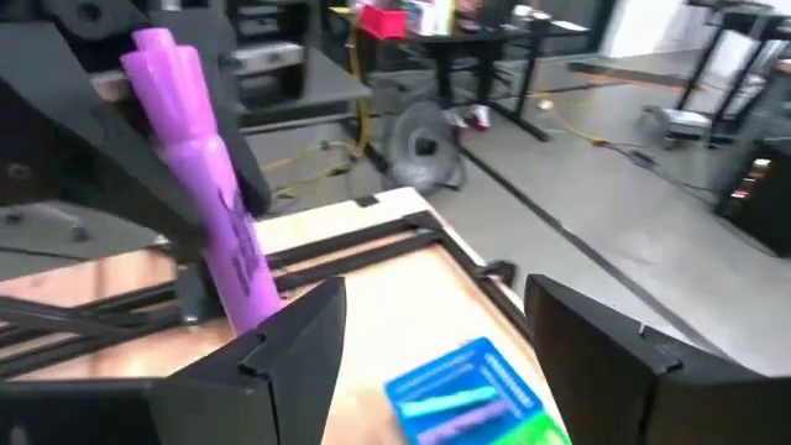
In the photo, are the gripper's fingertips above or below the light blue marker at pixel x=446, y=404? In the photo, the gripper's fingertips are above the light blue marker at pixel x=446, y=404.
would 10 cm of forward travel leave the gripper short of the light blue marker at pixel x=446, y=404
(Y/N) Y
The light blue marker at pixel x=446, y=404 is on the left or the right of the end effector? Right, I think.
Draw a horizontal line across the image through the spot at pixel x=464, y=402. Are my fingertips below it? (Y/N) N.
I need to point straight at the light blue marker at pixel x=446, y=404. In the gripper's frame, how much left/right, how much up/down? You'd move 4.2 cm right and 31.8 cm down.
